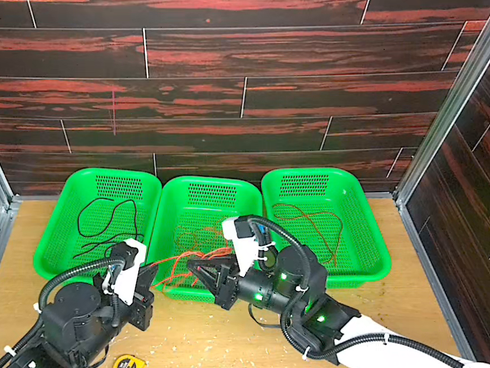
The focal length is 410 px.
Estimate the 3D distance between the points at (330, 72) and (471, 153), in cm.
37.8
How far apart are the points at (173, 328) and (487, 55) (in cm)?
91.4
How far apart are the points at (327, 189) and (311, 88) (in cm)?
32.2
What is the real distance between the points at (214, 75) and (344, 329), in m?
0.634
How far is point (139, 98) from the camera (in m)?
0.982
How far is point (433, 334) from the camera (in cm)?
96.5
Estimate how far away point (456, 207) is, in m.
1.012
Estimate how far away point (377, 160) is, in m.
1.162
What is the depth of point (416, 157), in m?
1.135
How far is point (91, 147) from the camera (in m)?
1.099
